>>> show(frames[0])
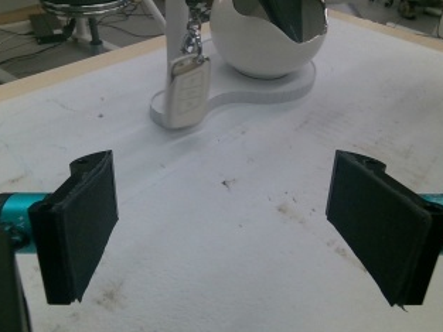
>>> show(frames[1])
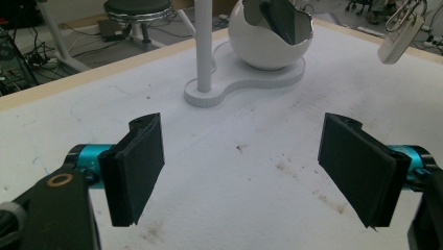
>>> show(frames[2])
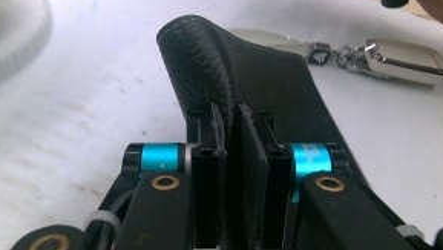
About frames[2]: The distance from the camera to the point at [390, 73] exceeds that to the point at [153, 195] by twenty centimetres.
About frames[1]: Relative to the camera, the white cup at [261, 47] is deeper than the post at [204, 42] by five centimetres.
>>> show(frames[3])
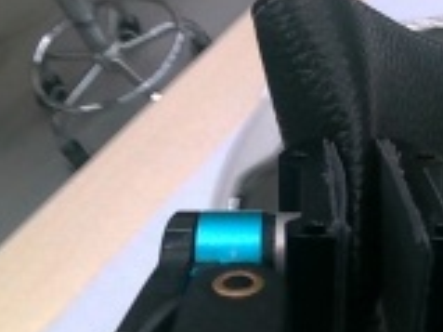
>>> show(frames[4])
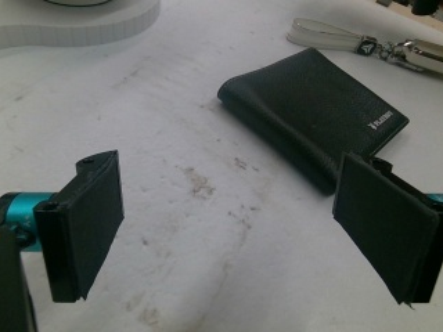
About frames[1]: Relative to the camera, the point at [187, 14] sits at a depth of two hundred fifty-one centimetres.
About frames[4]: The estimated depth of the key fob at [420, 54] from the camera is thirty centimetres.
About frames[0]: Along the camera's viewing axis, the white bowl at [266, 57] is thirty-four centimetres out.
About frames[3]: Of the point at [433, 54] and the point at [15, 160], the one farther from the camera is the point at [15, 160].
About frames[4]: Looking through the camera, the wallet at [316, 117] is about twenty centimetres away.
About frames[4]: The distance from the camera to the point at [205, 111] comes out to twenty centimetres.
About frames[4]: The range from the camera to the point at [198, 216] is fifteen centimetres.
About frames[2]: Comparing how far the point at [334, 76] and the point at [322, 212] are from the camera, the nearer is the point at [322, 212].
